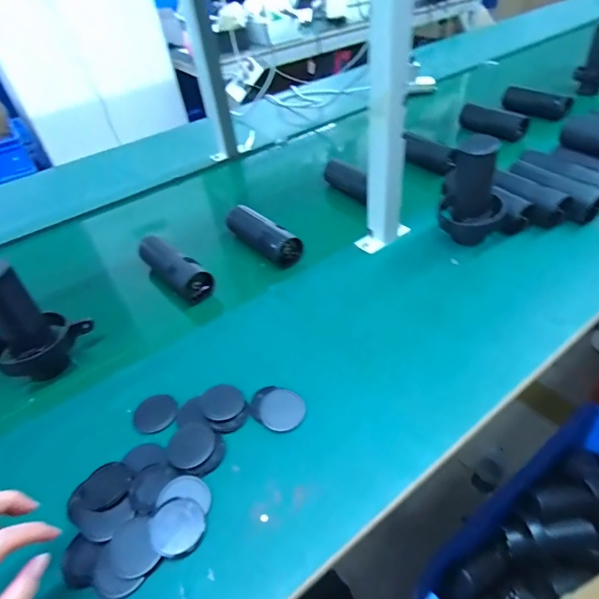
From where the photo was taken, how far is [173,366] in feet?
1.877

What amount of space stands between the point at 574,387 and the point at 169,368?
1288 millimetres

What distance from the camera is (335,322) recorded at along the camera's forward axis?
63.5 cm

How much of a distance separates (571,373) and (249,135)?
4.028 ft

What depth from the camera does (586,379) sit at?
4.144 feet

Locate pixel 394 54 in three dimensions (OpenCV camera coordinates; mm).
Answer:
(121, -314, 524)

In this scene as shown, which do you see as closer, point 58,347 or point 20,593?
point 20,593

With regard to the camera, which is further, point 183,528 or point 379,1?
point 379,1

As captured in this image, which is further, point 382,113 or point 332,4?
point 332,4

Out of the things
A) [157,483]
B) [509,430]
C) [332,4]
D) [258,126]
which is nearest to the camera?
[157,483]

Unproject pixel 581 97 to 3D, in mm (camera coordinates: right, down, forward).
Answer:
(820, -588, 1188)

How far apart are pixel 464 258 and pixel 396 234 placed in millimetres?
119

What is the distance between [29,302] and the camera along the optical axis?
514mm

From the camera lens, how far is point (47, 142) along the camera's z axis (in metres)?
2.032

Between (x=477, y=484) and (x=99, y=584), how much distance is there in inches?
36.99

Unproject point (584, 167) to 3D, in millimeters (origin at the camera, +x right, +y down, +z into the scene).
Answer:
(509, -236, 728)

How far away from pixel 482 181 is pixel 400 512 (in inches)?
32.69

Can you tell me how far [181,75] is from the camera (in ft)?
6.891

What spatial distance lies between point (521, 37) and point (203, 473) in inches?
100.78

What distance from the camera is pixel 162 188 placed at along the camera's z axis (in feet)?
3.177

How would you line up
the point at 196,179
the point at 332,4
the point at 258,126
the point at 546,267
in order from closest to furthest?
the point at 546,267 → the point at 196,179 → the point at 258,126 → the point at 332,4

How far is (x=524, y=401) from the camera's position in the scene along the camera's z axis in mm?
1387

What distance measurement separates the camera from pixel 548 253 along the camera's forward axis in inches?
25.69
